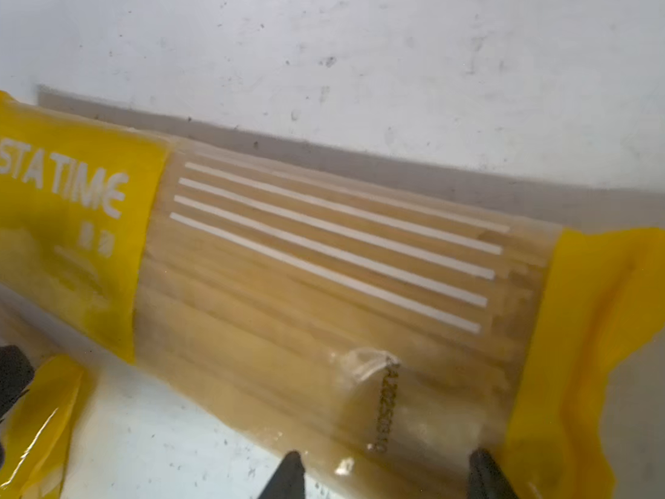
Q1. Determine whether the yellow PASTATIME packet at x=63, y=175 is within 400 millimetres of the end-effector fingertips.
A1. Yes.

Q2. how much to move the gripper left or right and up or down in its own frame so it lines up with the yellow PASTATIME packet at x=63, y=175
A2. Left by 129 millimetres / up by 35 millimetres.

